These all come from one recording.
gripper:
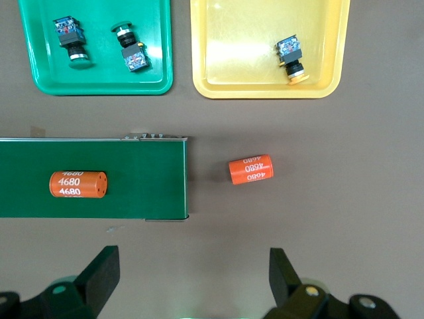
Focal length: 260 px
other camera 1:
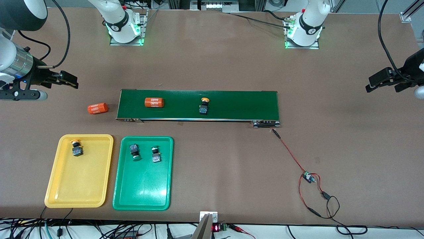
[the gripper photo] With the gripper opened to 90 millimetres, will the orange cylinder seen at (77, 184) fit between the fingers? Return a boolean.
true
